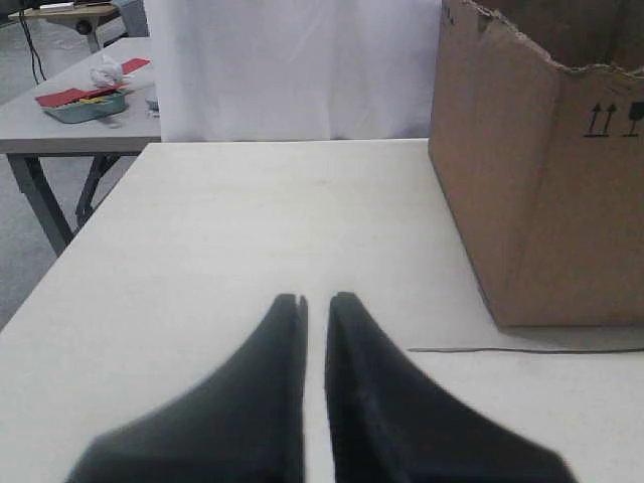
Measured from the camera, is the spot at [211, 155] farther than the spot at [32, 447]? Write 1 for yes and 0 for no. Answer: 1
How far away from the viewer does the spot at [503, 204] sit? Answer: 0.34 m
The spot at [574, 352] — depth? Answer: 0.34 m
